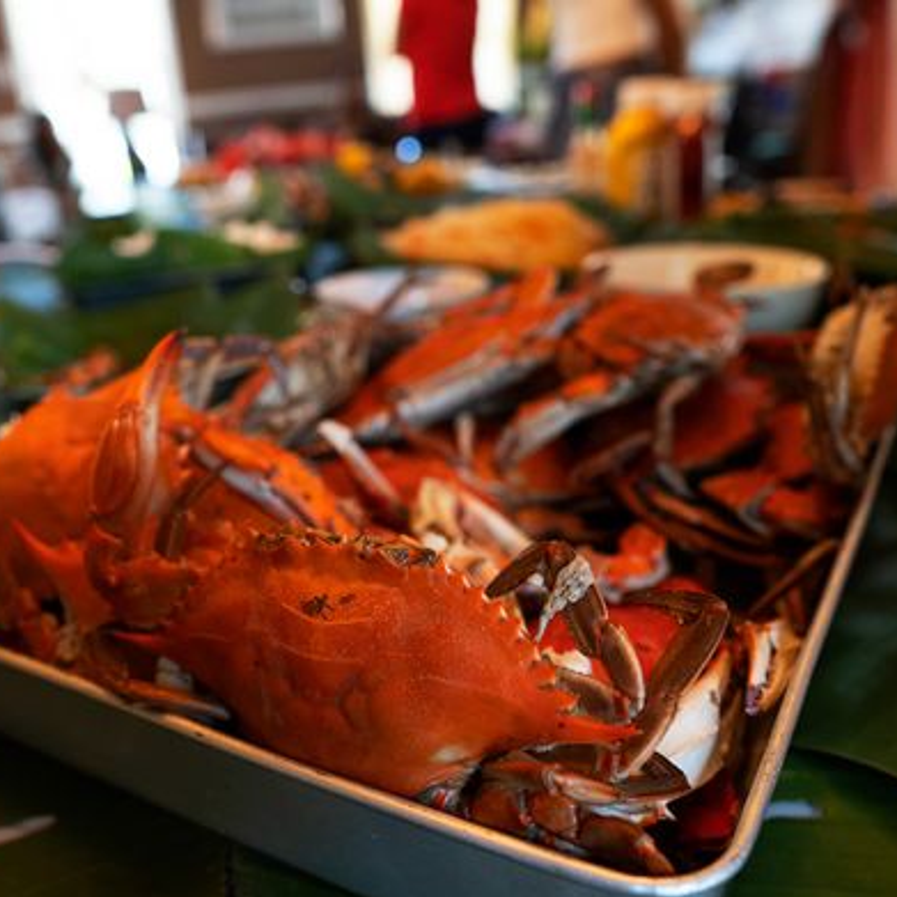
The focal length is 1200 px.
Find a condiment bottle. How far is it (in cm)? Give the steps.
Position in the image: (636, 147)
Opposite edges: (634, 209), (638, 79)
Apparent size = sqrt((638 - 634)^2 + (209 - 79)^2) = 130 px
True size ≈ 16.5 cm
Depth = focal length * true size / apparent size = 1200 * 16.5 / 130 = 152.3 cm
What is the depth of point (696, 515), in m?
0.69
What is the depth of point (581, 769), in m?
0.49
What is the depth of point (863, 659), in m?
0.65
